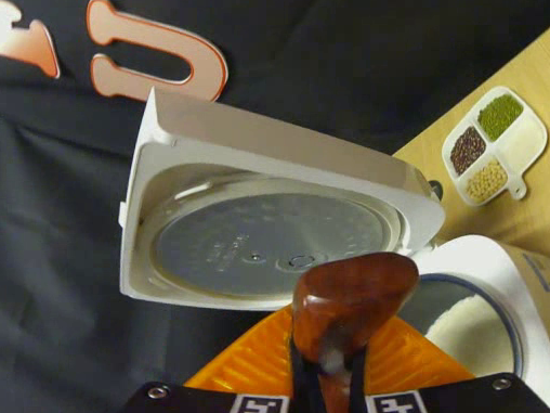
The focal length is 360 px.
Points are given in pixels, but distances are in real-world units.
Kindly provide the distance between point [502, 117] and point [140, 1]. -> 61.0 cm
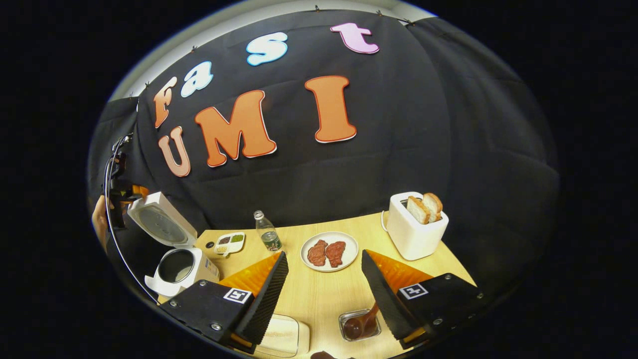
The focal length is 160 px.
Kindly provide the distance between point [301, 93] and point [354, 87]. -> 21.0 cm
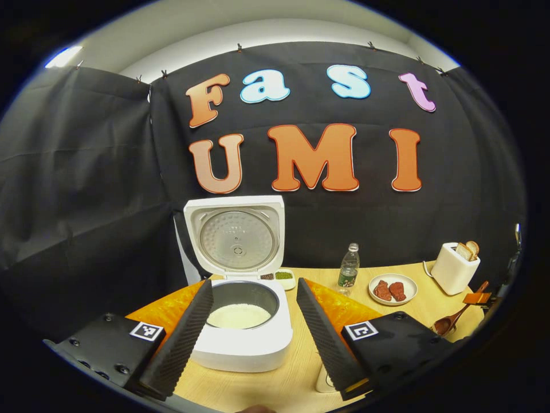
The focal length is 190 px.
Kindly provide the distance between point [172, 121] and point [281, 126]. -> 73.6 cm
